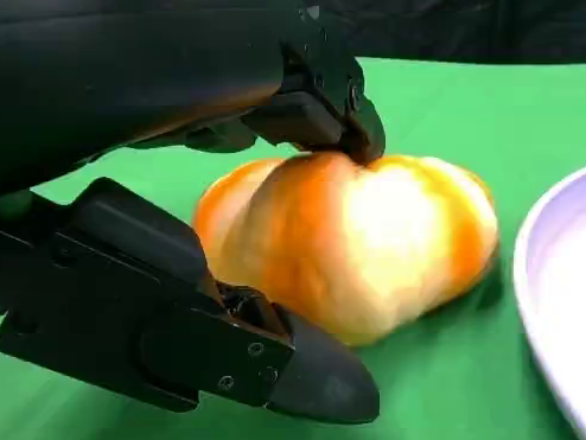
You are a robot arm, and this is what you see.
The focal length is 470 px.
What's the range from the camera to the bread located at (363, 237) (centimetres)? 12.0 cm.
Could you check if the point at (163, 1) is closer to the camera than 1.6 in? No.
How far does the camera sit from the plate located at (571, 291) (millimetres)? 143 mm.
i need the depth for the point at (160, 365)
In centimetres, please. 8.2 cm.
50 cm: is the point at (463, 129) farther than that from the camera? No.
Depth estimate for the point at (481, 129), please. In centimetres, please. 28.3 cm.
